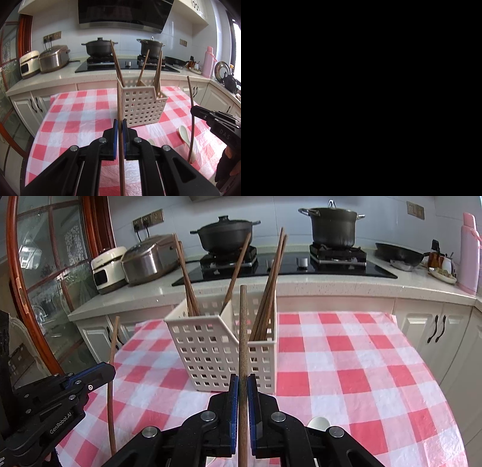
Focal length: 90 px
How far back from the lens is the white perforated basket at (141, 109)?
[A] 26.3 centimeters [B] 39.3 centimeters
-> [A]
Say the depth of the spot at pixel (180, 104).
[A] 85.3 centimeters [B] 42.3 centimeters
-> [B]
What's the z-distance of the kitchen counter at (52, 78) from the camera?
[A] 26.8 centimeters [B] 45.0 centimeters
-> [B]
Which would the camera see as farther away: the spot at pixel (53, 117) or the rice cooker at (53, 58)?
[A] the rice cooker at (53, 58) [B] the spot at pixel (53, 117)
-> [A]
